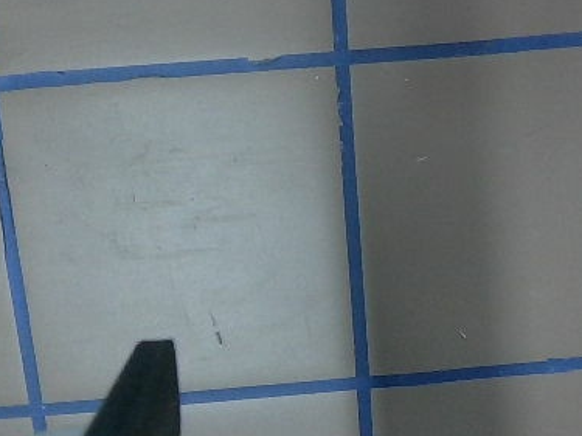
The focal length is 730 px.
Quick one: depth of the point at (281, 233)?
I'd say 0.518 meters.
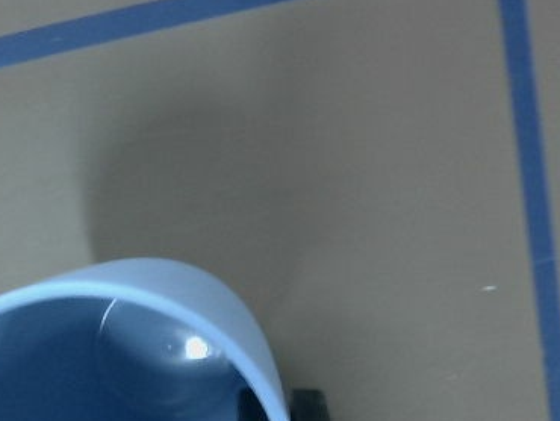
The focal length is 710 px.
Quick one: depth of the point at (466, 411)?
I'd say 0.280 meters.
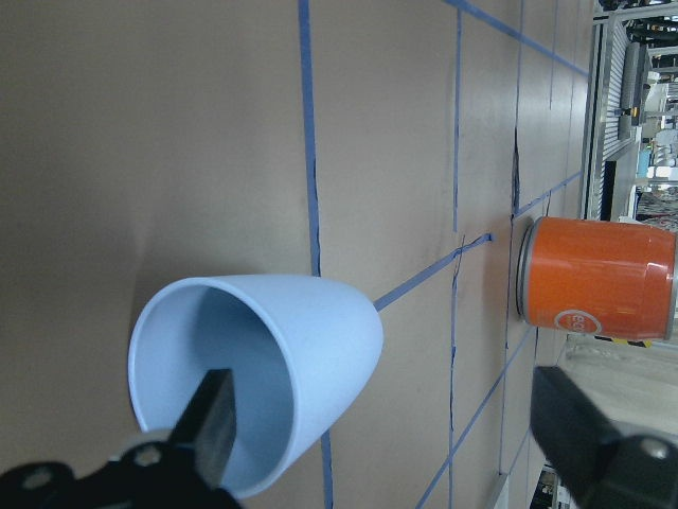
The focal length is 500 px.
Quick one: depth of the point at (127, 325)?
I'd say 0.197 meters.
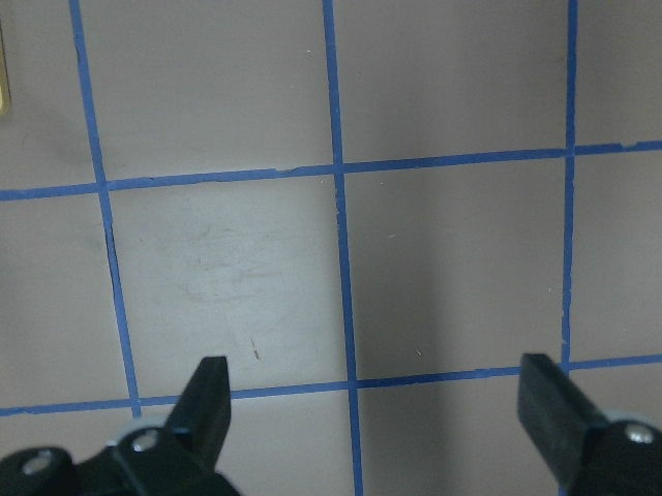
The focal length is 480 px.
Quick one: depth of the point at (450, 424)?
I'd say 0.553 meters.
